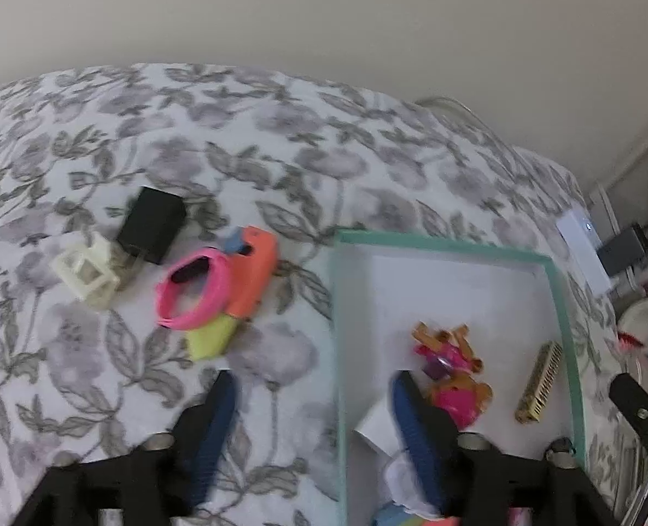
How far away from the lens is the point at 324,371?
22.9 cm

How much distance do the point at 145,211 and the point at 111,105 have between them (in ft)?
0.721

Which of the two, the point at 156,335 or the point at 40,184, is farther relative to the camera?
the point at 40,184

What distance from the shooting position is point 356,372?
23.0 cm

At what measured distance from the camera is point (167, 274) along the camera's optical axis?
224mm

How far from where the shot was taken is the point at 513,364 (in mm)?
255

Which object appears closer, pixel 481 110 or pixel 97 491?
pixel 97 491

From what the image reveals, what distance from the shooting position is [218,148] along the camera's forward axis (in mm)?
306

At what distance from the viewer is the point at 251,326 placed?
23.4 centimetres

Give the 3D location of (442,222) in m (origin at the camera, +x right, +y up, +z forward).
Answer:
(0.115, 0.040, 0.311)

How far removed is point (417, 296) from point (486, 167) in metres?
0.221

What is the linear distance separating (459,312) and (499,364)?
5.9cm

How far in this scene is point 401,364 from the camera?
9.39 inches

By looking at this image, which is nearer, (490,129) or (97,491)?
(97,491)

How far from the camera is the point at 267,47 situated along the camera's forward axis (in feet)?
1.256

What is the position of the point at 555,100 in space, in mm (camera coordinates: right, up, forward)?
(345, 251, 370)

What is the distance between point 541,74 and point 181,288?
0.517 m

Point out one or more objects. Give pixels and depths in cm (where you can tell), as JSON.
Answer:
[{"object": "cream lattice cube", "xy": [87, 272], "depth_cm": 20.4}, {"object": "gold patterned bar", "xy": [541, 381], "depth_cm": 23.0}, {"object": "shallow white tray", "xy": [450, 266], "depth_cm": 28.7}, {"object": "black box", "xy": [152, 225], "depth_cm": 22.8}, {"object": "pink band", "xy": [193, 296]}]
